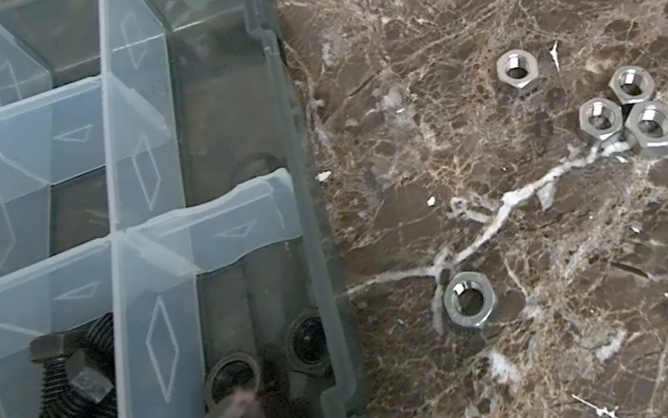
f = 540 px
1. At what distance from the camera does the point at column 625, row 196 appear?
The point at column 625, row 196 is at a depth of 0.23 meters.
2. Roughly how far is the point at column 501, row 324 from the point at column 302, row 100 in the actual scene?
Measured in 3D, the distance from the point at column 501, row 324 to the point at column 302, row 100 is 0.15 meters.
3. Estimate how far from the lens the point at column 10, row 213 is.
The point at column 10, row 213 sits 0.29 meters from the camera.
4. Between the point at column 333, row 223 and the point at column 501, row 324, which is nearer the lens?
When the point at column 501, row 324 and the point at column 333, row 223 are compared by distance to the camera, the closer is the point at column 501, row 324.
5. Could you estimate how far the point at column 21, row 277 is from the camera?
Judging by eye, the point at column 21, row 277 is 0.24 meters from the camera.
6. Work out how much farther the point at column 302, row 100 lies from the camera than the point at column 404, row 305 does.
The extra depth of the point at column 302, row 100 over the point at column 404, row 305 is 0.06 meters.
